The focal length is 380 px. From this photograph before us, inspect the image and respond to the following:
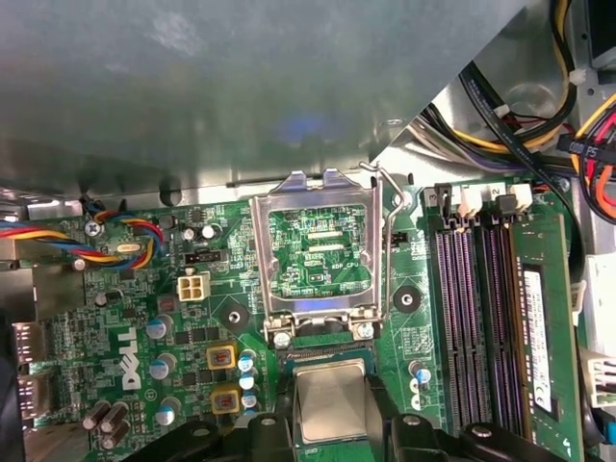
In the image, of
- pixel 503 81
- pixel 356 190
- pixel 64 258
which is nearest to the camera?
pixel 356 190

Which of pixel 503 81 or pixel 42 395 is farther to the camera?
pixel 503 81

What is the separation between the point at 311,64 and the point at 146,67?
0.025 m

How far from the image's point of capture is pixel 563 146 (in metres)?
0.143

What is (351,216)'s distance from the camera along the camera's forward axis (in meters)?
0.167

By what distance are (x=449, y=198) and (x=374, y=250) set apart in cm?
4.2

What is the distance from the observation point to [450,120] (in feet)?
0.583

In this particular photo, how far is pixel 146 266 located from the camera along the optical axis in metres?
0.161

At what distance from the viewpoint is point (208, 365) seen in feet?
0.535

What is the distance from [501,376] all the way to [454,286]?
0.143 feet

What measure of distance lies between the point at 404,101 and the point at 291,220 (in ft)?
0.297

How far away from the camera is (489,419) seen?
16.5 centimetres

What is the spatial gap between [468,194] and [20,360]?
0.634 feet

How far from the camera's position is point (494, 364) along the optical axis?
16.3cm

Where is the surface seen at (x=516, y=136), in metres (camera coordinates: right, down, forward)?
(0.088, -0.042, 0.160)

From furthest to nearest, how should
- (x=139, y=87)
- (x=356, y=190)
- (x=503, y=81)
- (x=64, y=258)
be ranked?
1. (x=503, y=81)
2. (x=64, y=258)
3. (x=356, y=190)
4. (x=139, y=87)

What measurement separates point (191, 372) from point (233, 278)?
0.044 meters

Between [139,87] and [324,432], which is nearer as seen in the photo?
[139,87]

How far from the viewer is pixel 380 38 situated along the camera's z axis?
5.5cm

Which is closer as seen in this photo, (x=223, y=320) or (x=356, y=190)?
(x=356, y=190)

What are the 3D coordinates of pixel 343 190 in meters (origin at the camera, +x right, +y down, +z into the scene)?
(0.012, -0.016, 0.137)

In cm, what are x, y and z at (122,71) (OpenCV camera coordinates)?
(-2.8, -2.5, 5.7)

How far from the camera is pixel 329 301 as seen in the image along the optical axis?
0.159 meters
